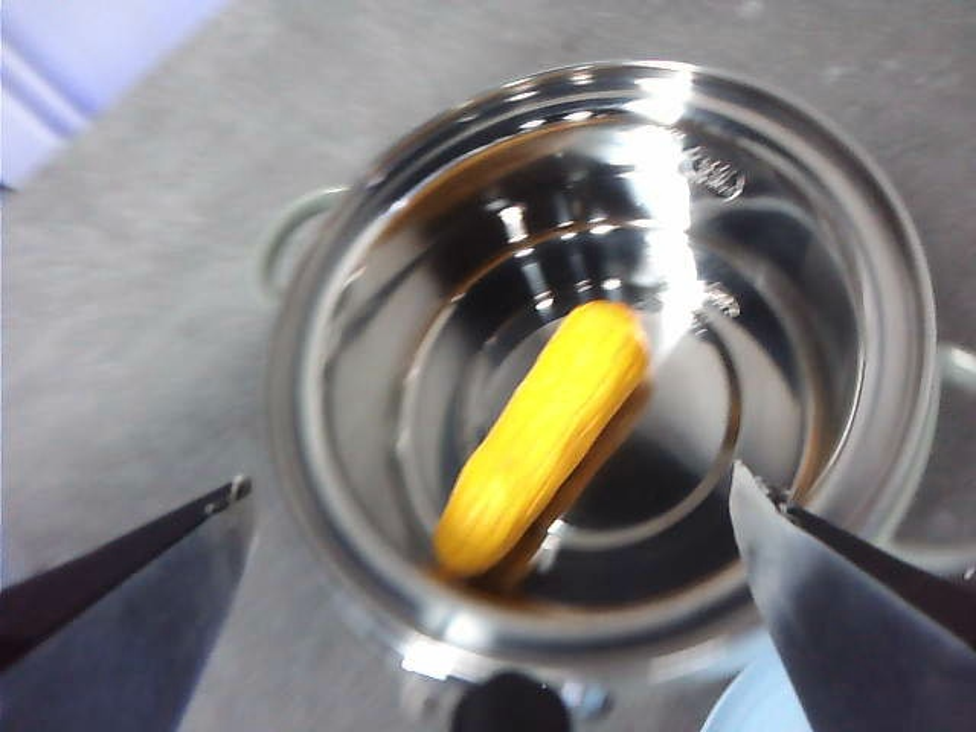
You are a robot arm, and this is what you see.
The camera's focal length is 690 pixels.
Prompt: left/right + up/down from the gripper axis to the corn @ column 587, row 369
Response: right 0.037 meters and down 0.032 meters

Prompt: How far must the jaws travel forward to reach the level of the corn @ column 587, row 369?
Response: 0.147 meters

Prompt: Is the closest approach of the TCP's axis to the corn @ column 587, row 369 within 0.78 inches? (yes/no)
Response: no

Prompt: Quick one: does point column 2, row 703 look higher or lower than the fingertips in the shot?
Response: lower

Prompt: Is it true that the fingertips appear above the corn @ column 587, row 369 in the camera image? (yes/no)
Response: no

